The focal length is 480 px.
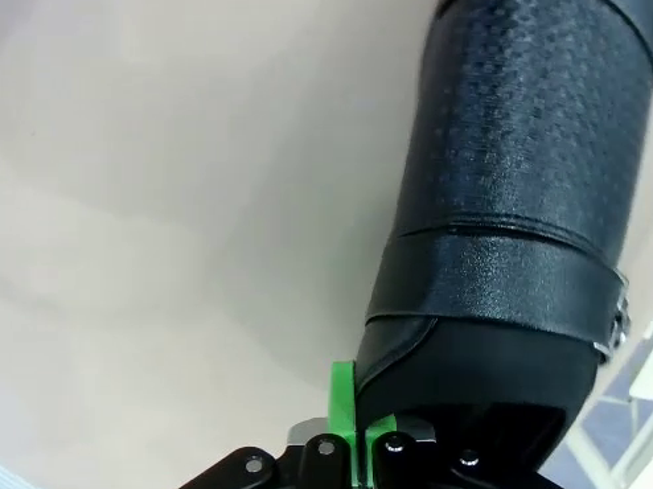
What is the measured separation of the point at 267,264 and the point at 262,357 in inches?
2.20

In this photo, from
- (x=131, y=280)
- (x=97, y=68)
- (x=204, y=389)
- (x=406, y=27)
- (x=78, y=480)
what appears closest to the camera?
(x=406, y=27)

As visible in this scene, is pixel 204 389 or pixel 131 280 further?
pixel 204 389

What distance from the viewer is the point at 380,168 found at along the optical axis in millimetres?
192

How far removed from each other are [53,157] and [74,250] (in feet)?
0.173

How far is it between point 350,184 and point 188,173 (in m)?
0.073

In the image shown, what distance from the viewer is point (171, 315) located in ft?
0.807

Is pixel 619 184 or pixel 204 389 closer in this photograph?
pixel 619 184

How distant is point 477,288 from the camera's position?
10.9 centimetres

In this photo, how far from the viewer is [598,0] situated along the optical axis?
0.357 ft

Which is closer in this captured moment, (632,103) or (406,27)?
(632,103)

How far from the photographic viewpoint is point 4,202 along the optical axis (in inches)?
9.37

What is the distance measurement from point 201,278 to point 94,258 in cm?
6.5

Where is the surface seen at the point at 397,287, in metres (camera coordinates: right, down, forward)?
(0.018, 0.011, 0.125)

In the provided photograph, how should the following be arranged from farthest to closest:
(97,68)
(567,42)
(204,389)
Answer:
(204,389)
(97,68)
(567,42)

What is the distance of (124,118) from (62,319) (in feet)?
0.460

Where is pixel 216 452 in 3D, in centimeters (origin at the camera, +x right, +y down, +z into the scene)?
(-7.4, 13.5, 28.9)

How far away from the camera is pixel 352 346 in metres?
0.232

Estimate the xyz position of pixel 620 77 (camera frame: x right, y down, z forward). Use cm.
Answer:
(8.2, -4.8, 11.3)

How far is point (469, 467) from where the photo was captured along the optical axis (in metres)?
0.104

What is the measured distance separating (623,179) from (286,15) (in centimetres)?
13.4

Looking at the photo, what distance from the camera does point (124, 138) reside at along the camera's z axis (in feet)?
0.681

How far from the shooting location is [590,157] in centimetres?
11.2
